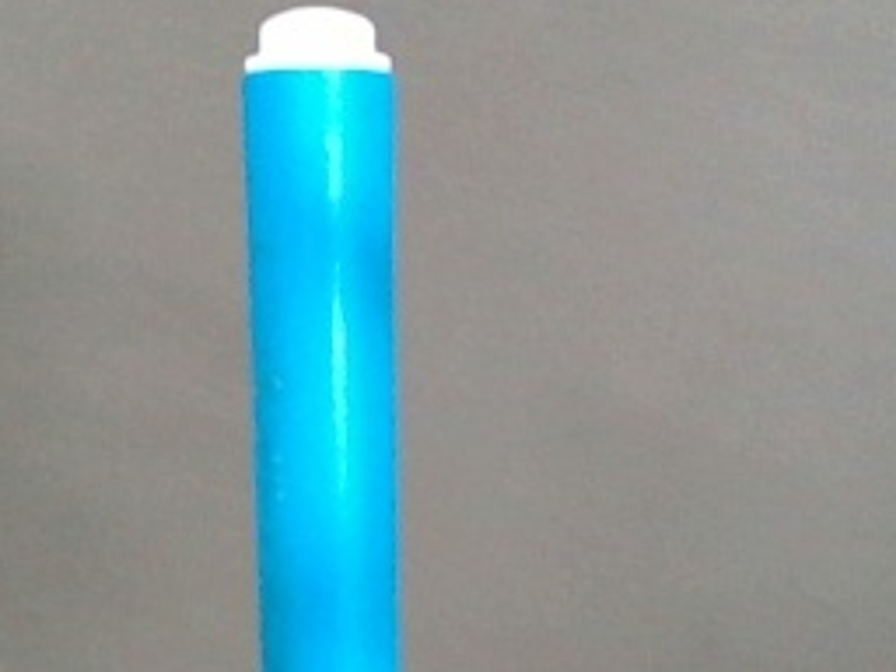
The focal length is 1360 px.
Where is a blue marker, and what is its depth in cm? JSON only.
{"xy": [316, 92], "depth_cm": 12.8}
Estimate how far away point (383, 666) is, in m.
0.143
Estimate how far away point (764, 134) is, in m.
0.355
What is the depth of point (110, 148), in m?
0.351
